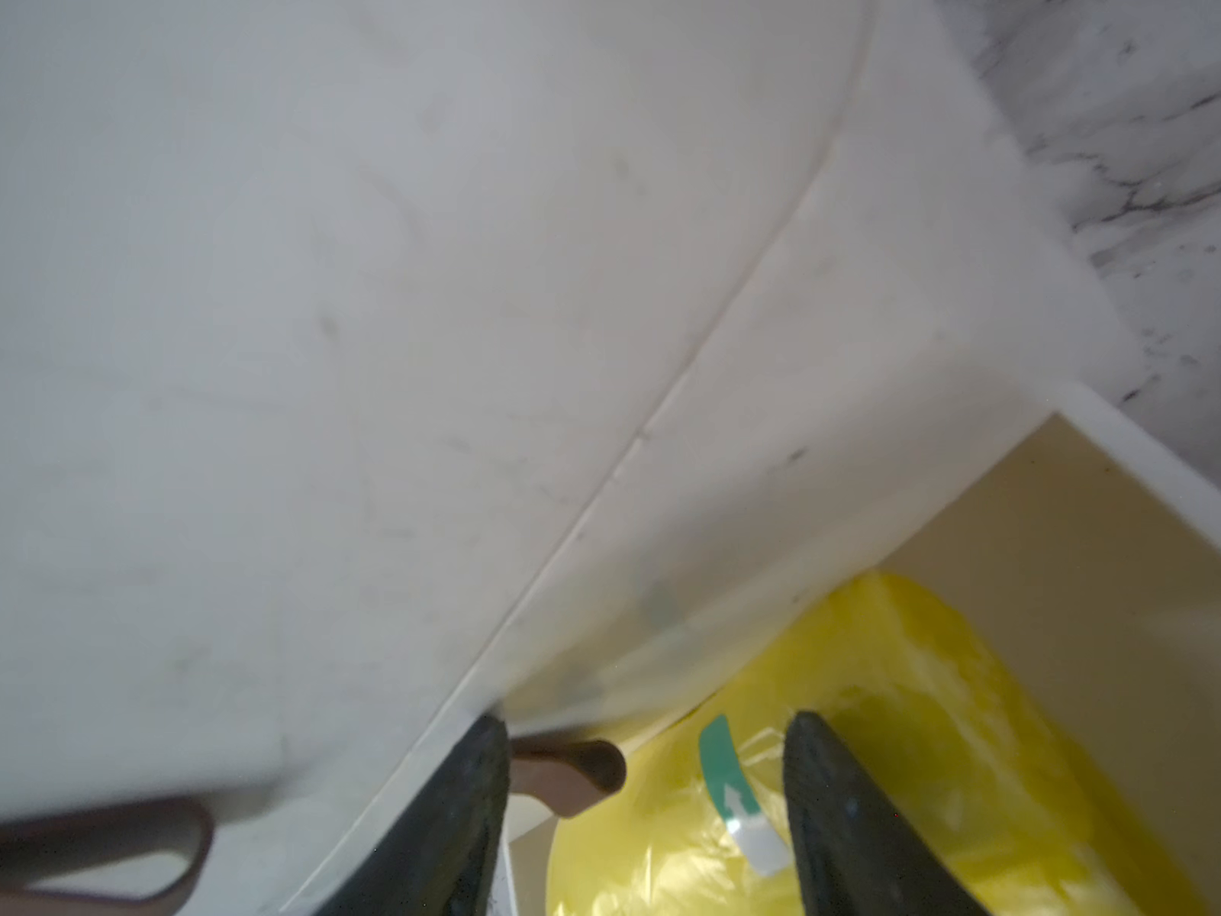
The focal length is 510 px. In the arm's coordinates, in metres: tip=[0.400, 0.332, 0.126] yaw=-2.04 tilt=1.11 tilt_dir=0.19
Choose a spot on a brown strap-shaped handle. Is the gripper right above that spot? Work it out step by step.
Brown strap-shaped handle: pixel (75, 841)
Spot straight below the gripper: (746, 730)
Error right in the picture ~ -0.026 m
Error up in the picture ~ -0.006 m
Picture right, in the arm's axes = (cos(yaw), sin(yaw)) = (cos(-2.04), sin(-2.04)) = (-0.452, -0.892)
Picture up, in the arm's axes = (-sin(yaw), cos(yaw)) = (0.892, -0.452)
Move = error right * picture right + error up * picture up = -0.026 * (-0.452, -0.892) + (-0.006) * (0.892, -0.452) = (0.006, 0.026) m
Goal = tip + move = (0.400, 0.332) + (0.006, 0.026) = (0.406, 0.358) m
Distance to move = sqrt(0.006**2 + 0.026**2) = 0.027 m
Lined up (within 0.02 m)? 0.027 >= 0.02, so no
